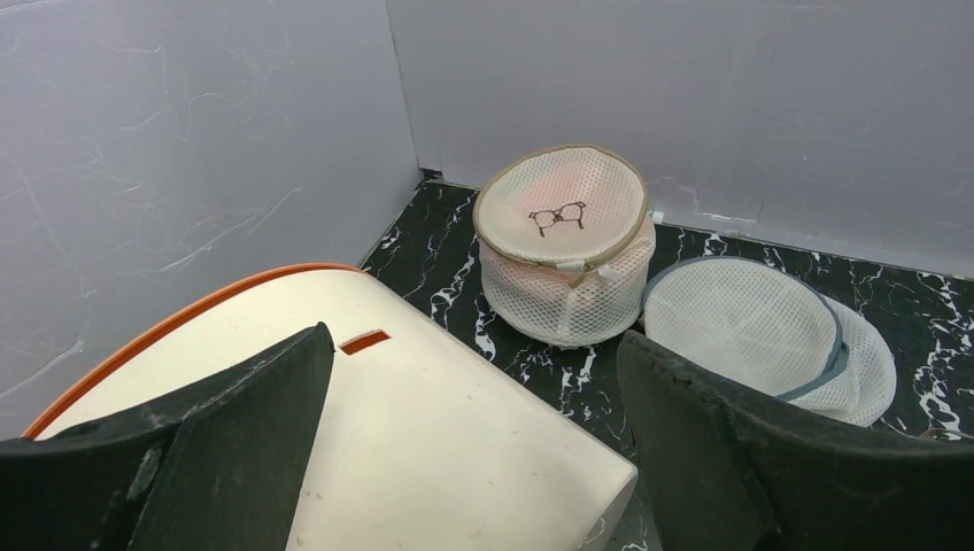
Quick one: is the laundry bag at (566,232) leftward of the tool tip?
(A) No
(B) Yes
(A) No
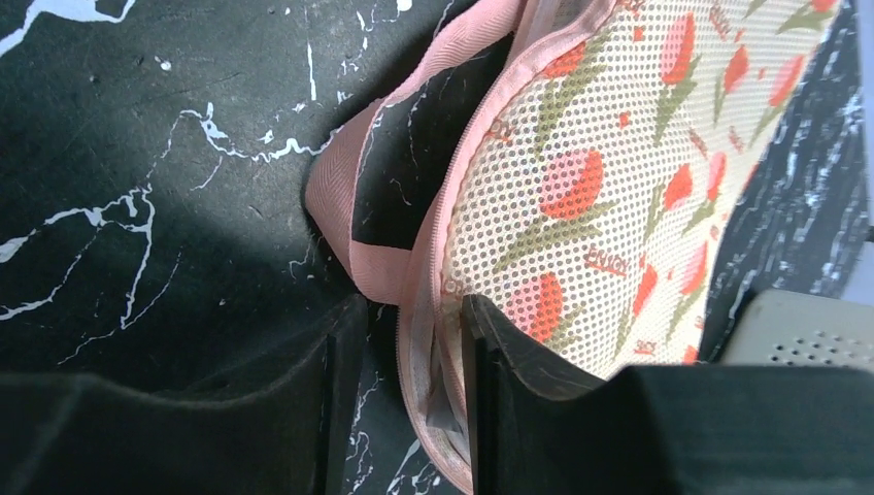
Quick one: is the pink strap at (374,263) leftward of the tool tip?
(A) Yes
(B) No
(A) Yes
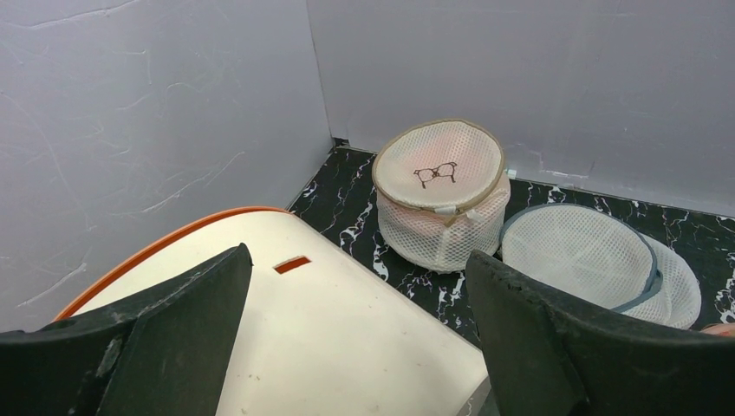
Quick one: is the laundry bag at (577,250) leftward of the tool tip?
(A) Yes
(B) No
(B) No
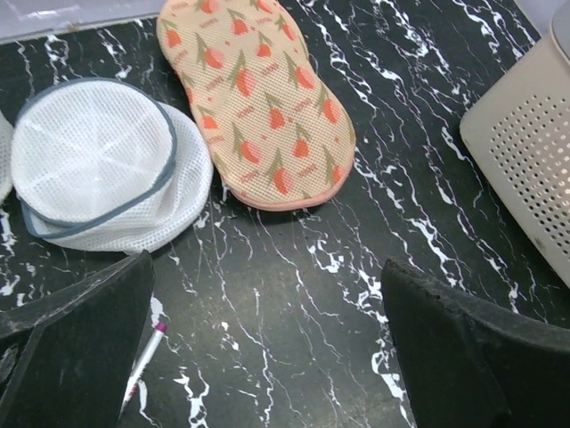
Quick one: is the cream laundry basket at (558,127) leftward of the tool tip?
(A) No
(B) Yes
(A) No
